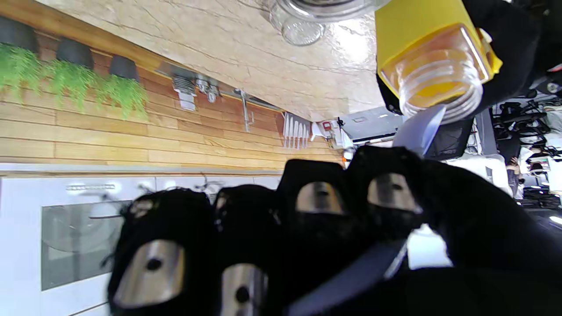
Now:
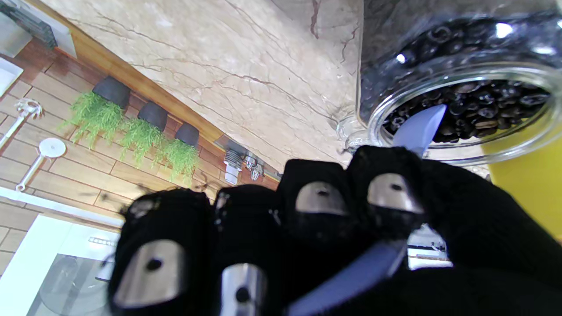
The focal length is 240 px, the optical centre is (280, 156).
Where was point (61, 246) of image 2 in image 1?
[41, 199]
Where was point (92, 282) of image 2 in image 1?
[88, 222]
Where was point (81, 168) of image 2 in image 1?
[21, 126]
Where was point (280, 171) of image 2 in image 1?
[233, 85]
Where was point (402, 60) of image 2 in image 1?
out of view
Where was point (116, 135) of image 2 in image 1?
[42, 84]
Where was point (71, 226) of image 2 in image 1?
[42, 181]
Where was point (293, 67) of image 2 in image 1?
out of view
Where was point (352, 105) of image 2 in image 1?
out of view
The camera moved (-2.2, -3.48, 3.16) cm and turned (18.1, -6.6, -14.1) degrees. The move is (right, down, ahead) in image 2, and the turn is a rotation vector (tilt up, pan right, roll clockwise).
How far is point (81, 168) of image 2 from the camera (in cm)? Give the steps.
Match in image 1: (21, 126)
Lens distortion: too large to triangulate
Depth by eye ≈ 38.2 cm
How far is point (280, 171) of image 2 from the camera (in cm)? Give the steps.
Match in image 1: (233, 85)
Lens distortion: small
Corrected for the turn = (233, 85) rotated by (-18.1, 6.6, 14.1) degrees = (271, 157)
Parallax in y = 157 - 171 = -14 px
Pixels from centre = 157 - 156 = 1 px
Depth = (focal length × move down - pixels from centre × move ahead) / parallax = (240 × (-3.48) - 1 × 3.16) / (-14) = (-835.2 - 3.16) / (-14) = -838.36 / (-14) = 59.9 cm
